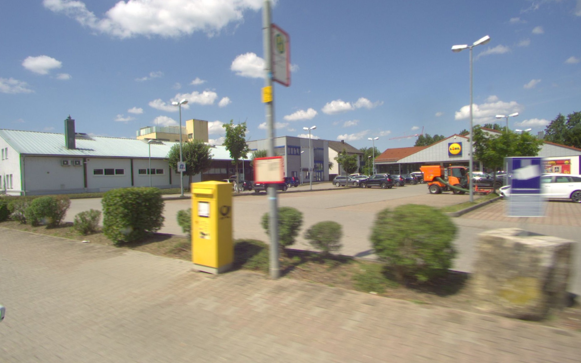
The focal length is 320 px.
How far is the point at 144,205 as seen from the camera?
6.84 metres

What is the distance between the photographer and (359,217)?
37.9 feet

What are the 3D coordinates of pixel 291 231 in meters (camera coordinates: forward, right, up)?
(5.00, 0.01, -0.76)

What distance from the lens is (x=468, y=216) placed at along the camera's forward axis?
38.2ft

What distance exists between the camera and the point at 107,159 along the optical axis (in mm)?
35876

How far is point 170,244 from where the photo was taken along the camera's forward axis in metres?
6.83

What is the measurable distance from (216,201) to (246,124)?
2200 cm

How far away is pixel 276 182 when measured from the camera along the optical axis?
433 cm

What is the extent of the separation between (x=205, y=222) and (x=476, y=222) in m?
9.12

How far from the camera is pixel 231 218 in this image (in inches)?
191

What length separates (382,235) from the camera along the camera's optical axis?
3837 millimetres

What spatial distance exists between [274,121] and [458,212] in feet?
32.0

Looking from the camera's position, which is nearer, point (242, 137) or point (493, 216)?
point (493, 216)

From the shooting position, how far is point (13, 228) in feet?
33.1

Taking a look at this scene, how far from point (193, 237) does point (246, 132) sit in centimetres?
2069

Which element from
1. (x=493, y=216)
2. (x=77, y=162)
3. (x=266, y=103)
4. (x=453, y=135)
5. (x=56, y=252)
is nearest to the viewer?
(x=266, y=103)

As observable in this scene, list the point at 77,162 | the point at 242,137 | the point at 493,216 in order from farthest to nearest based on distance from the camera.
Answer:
the point at 77,162, the point at 242,137, the point at 493,216

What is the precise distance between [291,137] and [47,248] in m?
57.4

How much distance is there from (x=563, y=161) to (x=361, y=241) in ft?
177

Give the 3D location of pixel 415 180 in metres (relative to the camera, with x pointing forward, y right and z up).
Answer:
(44.04, 17.22, 0.17)

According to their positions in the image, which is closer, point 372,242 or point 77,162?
point 372,242

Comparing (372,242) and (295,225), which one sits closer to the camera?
(295,225)

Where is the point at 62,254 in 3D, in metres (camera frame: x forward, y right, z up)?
(6.49, -4.69, -1.45)
